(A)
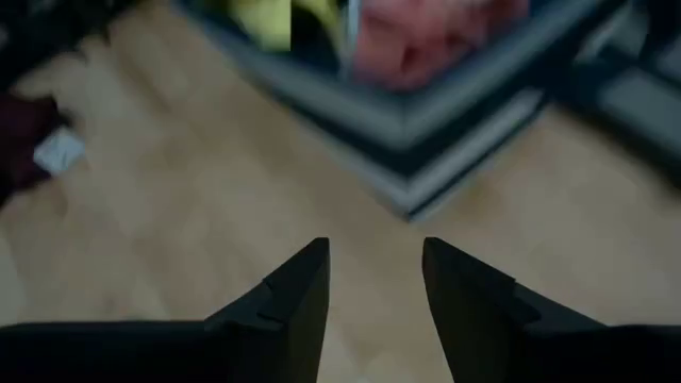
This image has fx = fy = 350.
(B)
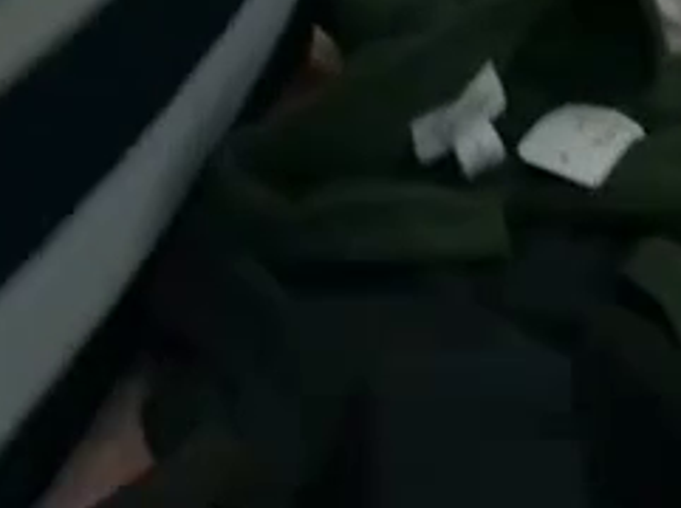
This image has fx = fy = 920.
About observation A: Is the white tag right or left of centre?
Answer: Left.
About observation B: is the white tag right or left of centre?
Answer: Right.
